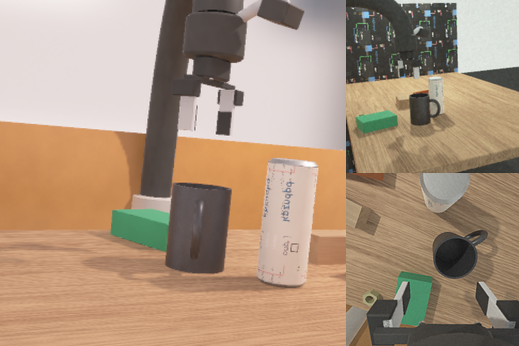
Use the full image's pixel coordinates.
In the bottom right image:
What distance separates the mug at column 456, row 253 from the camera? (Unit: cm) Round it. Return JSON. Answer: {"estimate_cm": 28}
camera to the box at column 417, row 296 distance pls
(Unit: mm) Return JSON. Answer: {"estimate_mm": 278}
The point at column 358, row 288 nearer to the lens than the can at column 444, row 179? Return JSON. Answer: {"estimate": false}
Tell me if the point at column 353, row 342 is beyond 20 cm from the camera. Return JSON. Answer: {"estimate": true}
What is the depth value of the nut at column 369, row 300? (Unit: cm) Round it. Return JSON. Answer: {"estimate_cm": 31}
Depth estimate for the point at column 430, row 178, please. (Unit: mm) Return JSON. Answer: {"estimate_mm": 128}
